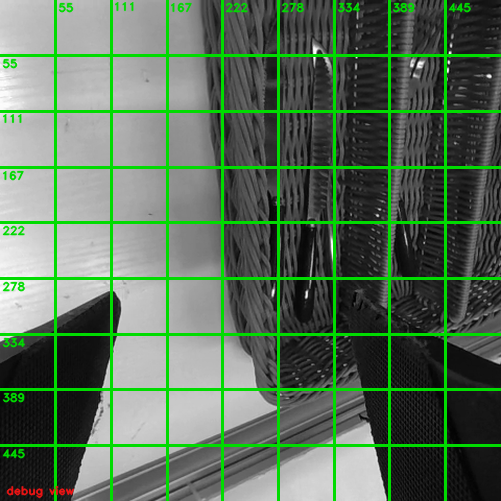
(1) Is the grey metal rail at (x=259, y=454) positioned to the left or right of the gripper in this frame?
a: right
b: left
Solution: a
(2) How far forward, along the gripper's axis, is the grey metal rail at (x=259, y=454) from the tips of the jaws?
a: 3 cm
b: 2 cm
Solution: b
